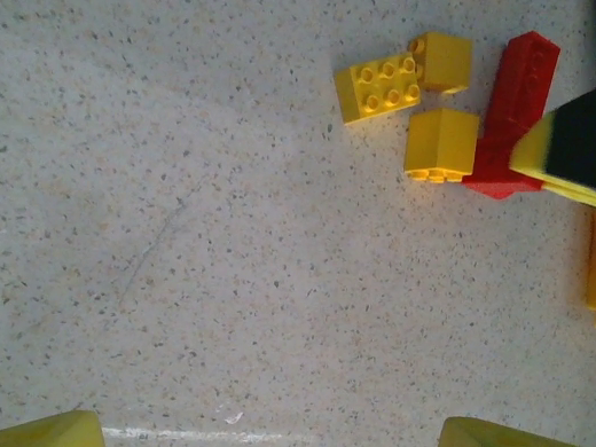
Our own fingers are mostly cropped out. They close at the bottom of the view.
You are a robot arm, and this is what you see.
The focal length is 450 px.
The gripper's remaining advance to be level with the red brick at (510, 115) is 27 cm.
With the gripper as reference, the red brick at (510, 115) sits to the right.
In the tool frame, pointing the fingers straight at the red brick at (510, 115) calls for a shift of 17 cm to the right and 3 cm up.
